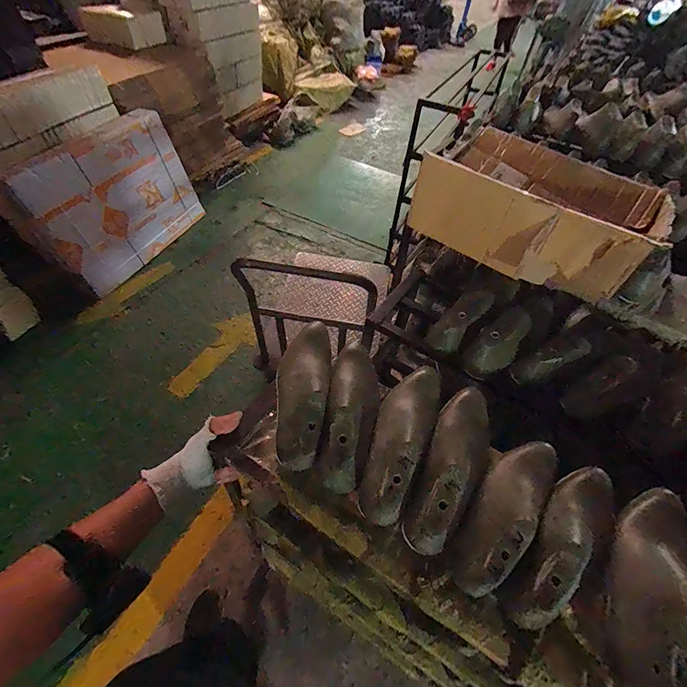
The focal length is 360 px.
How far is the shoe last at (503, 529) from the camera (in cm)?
43.6
